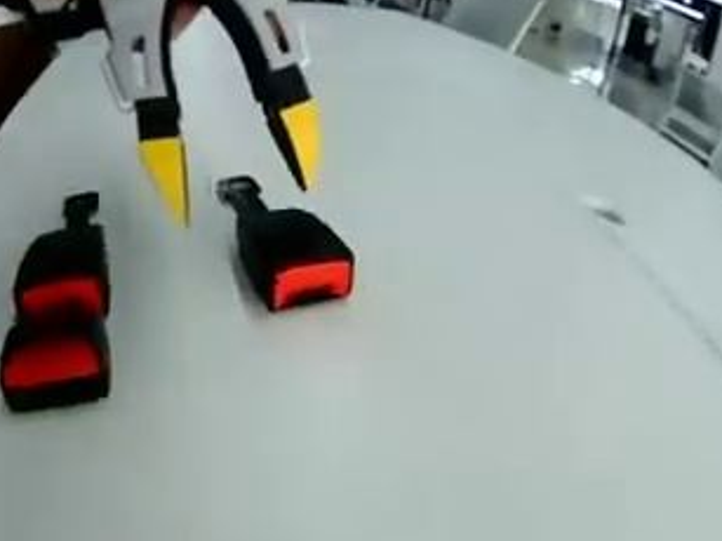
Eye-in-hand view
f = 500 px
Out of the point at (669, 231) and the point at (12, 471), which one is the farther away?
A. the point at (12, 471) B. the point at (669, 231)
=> B
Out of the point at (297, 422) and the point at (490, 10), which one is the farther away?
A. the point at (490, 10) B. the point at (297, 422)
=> A
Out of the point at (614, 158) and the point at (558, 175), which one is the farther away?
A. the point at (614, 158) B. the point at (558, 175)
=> A
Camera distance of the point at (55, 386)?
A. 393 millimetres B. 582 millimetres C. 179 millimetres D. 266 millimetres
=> C
